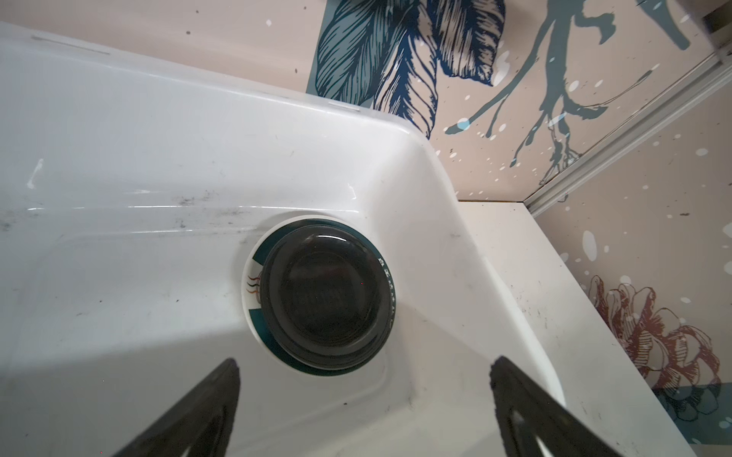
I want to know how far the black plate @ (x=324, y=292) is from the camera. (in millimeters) 294 mm
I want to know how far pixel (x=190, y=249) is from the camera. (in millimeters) 275 mm
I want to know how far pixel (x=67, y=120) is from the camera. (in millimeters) 197 mm
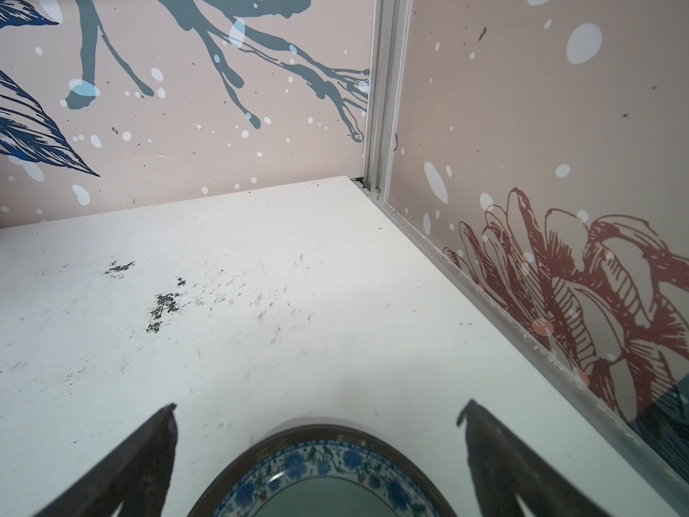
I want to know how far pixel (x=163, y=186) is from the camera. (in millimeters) 420 mm
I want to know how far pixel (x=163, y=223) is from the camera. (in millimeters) 373 mm
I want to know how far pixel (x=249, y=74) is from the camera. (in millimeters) 393 mm
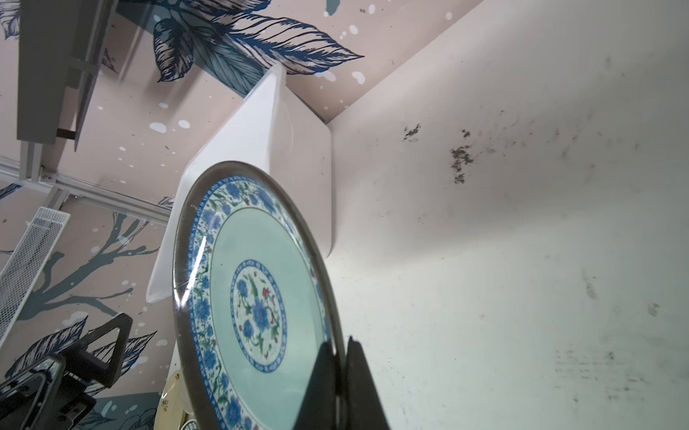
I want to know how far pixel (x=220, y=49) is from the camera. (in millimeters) 434 mm
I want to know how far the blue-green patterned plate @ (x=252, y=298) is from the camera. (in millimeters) 144 mm
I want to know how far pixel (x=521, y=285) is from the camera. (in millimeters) 237 mm
